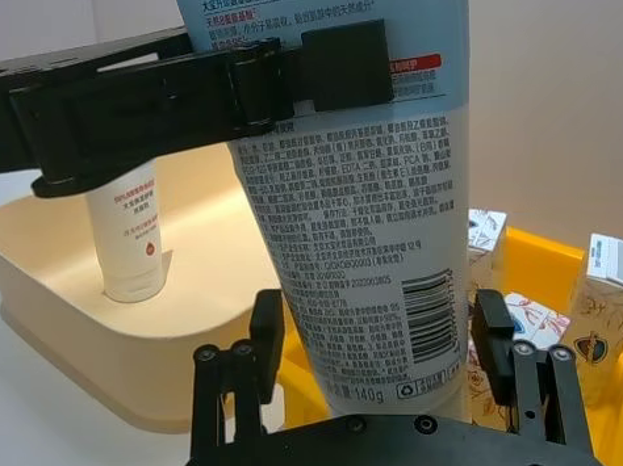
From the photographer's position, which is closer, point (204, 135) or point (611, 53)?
point (204, 135)

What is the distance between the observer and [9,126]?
0.394ft

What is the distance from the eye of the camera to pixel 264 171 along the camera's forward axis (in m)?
0.123

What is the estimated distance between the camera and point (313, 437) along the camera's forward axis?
12.0 centimetres

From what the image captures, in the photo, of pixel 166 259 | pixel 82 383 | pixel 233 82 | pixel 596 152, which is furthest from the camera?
pixel 166 259

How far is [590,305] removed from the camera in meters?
0.307

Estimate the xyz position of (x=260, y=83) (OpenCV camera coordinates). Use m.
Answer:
(-0.010, -0.030, 0.102)

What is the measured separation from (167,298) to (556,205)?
0.353 meters

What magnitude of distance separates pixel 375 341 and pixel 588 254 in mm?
242

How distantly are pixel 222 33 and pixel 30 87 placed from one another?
1.54 inches

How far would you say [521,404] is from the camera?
130 millimetres

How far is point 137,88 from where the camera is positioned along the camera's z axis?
0.101 metres

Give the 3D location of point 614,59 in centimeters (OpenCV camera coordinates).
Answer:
(23.6, -13.5, 37.8)

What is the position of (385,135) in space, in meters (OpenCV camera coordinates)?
(0.016, -0.021, 0.112)

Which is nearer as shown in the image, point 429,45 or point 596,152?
point 429,45

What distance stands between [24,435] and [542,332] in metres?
0.307

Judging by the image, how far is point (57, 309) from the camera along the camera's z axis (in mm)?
330

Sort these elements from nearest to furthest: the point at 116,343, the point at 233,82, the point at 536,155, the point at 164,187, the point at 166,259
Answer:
1. the point at 233,82
2. the point at 116,343
3. the point at 536,155
4. the point at 166,259
5. the point at 164,187

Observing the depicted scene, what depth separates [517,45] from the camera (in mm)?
420

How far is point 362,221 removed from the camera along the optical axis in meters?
0.124

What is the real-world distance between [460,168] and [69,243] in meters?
0.436

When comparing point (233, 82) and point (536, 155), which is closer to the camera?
point (233, 82)

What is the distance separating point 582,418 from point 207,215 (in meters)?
0.489
